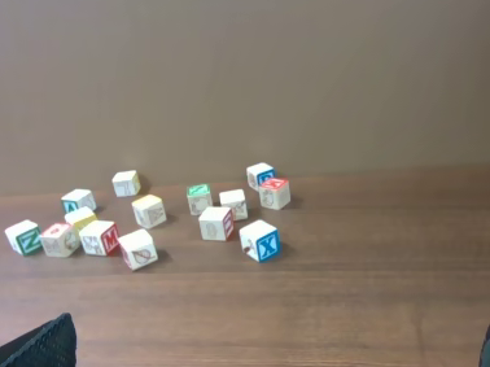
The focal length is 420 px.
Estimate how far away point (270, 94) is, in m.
0.59
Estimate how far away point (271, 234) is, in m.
0.45
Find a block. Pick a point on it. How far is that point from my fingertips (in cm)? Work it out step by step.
Where the fingertips would meet: pixel (277, 341), depth ≈ 9.5 cm
Block: pixel (258, 234), depth ≈ 44.8 cm
Forward = object depth − fingertip depth = 44.8 − 9.5 = 35.3 cm
Right of the fingertips ≈ -2.1 cm
Down from the fingertips ≈ 1.6 cm
Distance = √(forward² + right² + down²) = √(35.3² + (-2.1)² + 1.6²) = 35.4 cm
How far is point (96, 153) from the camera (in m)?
0.66
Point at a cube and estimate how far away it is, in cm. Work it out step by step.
Pixel: (218, 215)
Edges: (200, 223), (232, 223)
Apparent size = 232 − 200 = 32 px
Actual size ≈ 3.8 cm
Distance = focal length × actual size ÷ apparent size = 420 × 3.8 ÷ 32 = 49.9 cm
